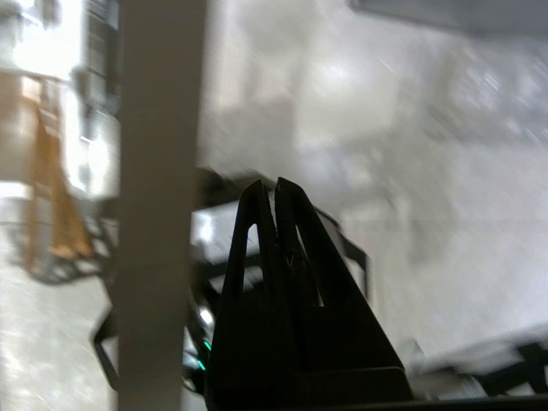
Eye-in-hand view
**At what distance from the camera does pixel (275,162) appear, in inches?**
Pixel (275,162) sits about 37.1 in away.

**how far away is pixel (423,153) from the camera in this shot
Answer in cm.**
Its depth is about 102.1 cm.

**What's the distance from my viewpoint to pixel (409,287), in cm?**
It's roughly 114.7 cm from the lens.

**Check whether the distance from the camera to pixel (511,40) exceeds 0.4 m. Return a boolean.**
true

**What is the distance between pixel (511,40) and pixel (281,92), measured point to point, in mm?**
It comes to 560 mm.

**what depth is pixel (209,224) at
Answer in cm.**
Somewhere near 62.3 cm.

